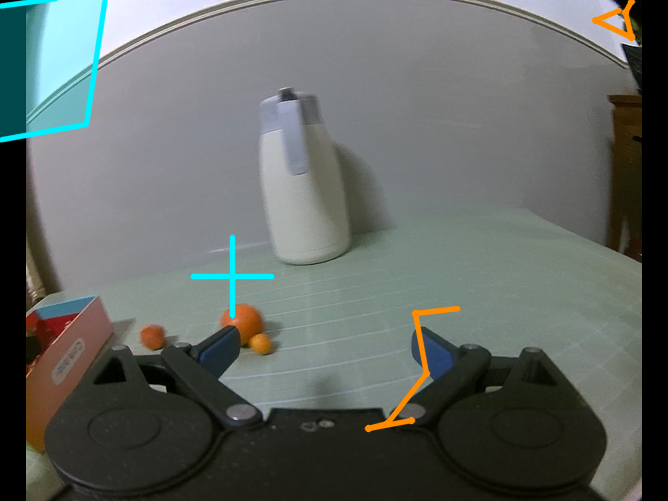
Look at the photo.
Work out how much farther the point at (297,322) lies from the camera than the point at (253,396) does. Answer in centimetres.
9.9

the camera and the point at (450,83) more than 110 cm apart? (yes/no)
no

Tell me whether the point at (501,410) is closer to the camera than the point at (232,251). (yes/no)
yes

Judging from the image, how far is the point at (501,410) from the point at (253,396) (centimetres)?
19.6

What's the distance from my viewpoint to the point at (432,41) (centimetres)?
43.8

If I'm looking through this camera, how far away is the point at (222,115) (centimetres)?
48.2

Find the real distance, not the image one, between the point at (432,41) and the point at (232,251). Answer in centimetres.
62.4

